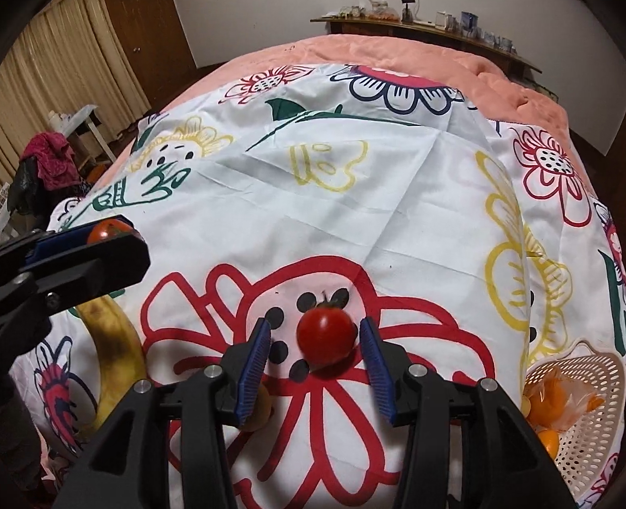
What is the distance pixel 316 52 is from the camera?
69.3 centimetres

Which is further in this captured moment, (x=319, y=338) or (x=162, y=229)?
(x=162, y=229)

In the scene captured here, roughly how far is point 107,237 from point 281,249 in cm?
10.3

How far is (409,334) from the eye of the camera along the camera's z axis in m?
0.112

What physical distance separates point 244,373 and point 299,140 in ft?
0.666

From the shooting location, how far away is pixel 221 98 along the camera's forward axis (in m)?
0.432

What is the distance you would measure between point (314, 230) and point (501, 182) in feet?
0.541

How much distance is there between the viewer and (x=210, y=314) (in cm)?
13.6

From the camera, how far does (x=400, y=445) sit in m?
0.081

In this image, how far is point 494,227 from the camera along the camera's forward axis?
13.0 cm

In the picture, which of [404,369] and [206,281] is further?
[206,281]

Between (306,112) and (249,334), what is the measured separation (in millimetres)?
249

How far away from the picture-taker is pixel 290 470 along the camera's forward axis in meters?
0.083

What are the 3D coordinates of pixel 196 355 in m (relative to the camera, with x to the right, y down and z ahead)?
(-0.068, 0.059, 0.125)

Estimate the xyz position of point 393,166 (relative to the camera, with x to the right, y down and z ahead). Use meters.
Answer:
(0.058, -0.064, 0.166)

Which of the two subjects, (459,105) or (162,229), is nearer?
(162,229)

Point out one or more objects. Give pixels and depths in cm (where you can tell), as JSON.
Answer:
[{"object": "banana", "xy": [112, 357], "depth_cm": 9.7}, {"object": "white plastic basket", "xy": [589, 429]}, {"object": "smaller red tomato", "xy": [326, 341], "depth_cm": 10.8}, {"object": "small yellow-brown fruit", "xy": [258, 407]}]

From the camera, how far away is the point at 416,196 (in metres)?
0.150
